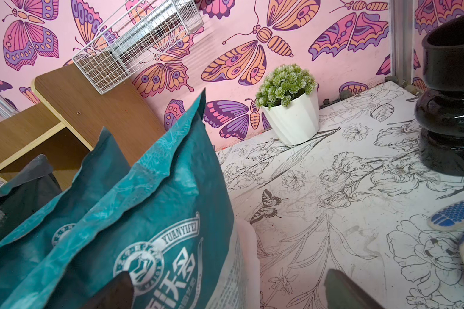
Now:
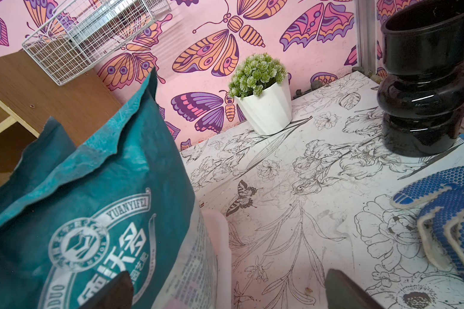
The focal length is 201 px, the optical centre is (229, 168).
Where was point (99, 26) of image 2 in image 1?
[137, 40]
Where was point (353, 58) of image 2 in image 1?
[386, 67]
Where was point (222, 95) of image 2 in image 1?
[248, 103]
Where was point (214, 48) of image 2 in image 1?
[242, 58]
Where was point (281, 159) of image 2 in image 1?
[307, 170]
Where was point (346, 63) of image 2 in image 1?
[379, 73]
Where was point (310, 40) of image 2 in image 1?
[341, 49]
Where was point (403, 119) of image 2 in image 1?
[444, 136]
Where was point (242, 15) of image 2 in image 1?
[271, 26]
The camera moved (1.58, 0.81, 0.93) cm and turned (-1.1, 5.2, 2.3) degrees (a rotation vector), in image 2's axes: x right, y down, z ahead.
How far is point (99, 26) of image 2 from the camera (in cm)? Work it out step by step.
In image 1: (137, 40)
Lens distortion: small, but non-square pixels can throw off triangulation
Depth ~ 49.5 cm
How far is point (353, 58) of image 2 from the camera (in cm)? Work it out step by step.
In image 1: (386, 67)
Lens distortion: small, but non-square pixels can throw off triangulation
Depth ~ 57.2 cm
